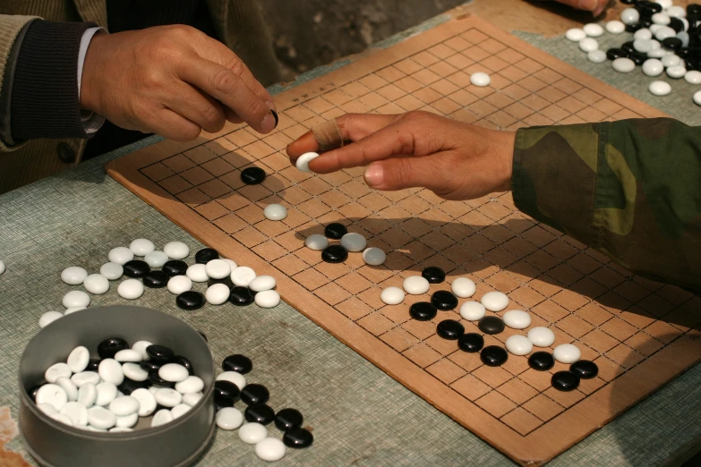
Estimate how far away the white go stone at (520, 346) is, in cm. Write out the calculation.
Edge pixels: (505, 345), (533, 345)
Physical span ≈ 2.3 cm
Span in pixels = 533 - 505 = 28 px
Focal length ≈ 1760 px
Distance from the camera = focal length · physical span / span in pixels = 1760 · 2.3 / 28 = 144.6 cm
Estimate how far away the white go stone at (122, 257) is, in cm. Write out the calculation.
Edge pixels: (108, 256), (134, 256)
Physical span ≈ 2.2 cm
Span in pixels = 134 - 108 = 26 px
Distance from the camera = focal length · physical span / span in pixels = 1760 · 2.2 / 26 = 148.9 cm
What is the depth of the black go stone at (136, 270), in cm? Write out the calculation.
Edge pixels: (123, 269), (150, 269)
Physical span ≈ 2.3 cm
Span in pixels = 150 - 123 = 27 px
Distance from the camera = focal length · physical span / span in pixels = 1760 · 2.3 / 27 = 149.9 cm
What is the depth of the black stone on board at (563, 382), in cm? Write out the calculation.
Edge pixels: (550, 381), (580, 381)
Physical span ≈ 2.3 cm
Span in pixels = 580 - 550 = 30 px
Distance from the camera = focal length · physical span / span in pixels = 1760 · 2.3 / 30 = 134.9 cm
